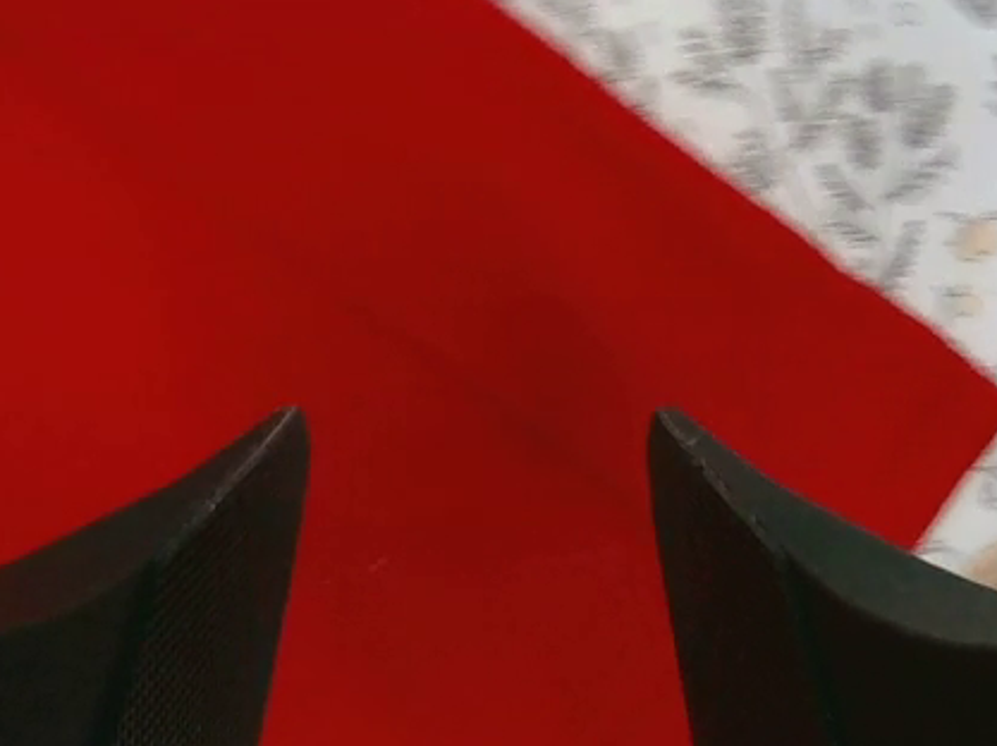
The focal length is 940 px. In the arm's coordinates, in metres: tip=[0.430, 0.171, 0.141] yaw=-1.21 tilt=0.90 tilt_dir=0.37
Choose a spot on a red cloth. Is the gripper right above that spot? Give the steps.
Red cloth: pixel (130, 151)
Where the gripper would land: (485, 384)
Offset right in the picture ≈ -0.104 m
Offset up in the picture ≈ 0.067 m
Picture right, in the arm's axes = (cos(yaw), sin(yaw)) = (cos(-1.21), sin(-1.21)) = (0.353, -0.936)
Picture up, in the arm's axes = (-sin(yaw), cos(yaw)) = (0.936, 0.353)
Move = offset right × picture right + offset up × picture up = -0.104 × (0.353, -0.936) + 0.067 × (0.936, 0.353) = (0.026, 0.121) m
Goal = tip + move = (0.430, 0.171) + (0.026, 0.121) = (0.456, 0.292) m
Distance to move = √(0.026² + 0.121²) = 0.124 m
Lined up (within 0.02 m)? 0.124 ≥ 0.02, so no
